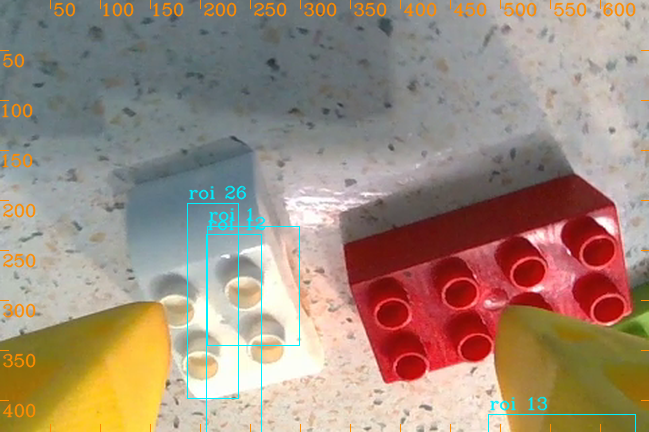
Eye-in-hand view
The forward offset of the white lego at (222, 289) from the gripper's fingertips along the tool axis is 22 mm.
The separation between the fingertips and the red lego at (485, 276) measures 47 mm.
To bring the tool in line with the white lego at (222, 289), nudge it left.
